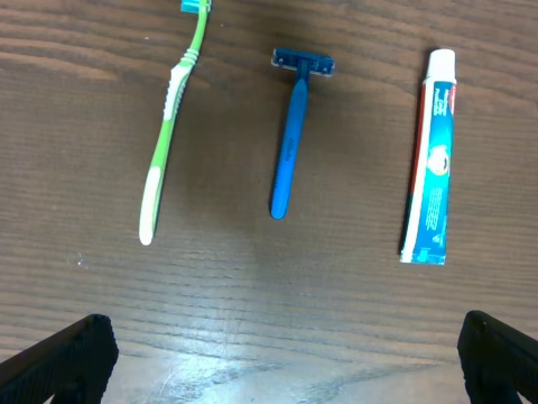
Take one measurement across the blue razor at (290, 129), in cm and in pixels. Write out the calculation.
Real size ≈ 11.1 cm
Opposite edges: (273, 217), (305, 53)
Apparent size = √((305 - 273)² + (217 - 53)²) = 167 px
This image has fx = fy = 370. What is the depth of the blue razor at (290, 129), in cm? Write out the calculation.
Distance from the camera = focal length × real size / apparent size = 370 × 11.1 / 167 = 24.6 cm
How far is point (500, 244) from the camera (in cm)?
25.9
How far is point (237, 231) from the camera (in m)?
0.243
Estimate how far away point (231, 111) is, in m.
0.247
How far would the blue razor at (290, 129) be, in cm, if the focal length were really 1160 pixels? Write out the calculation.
Distance from the camera = focal length × real size / apparent size = 1160 × 11.1 / 167 = 77.1 cm
